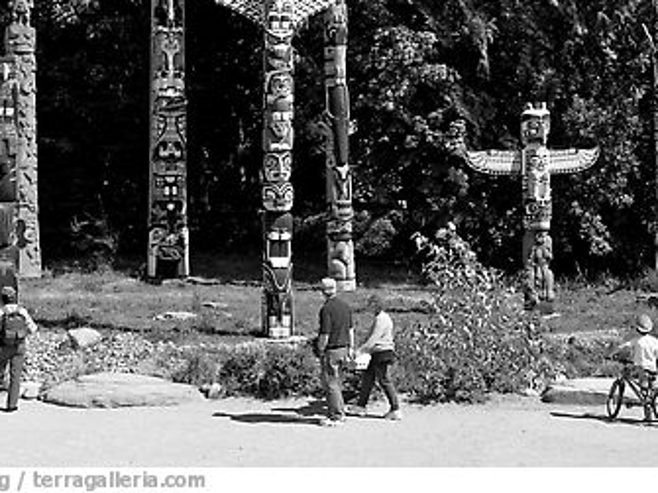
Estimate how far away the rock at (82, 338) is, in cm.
1335.9
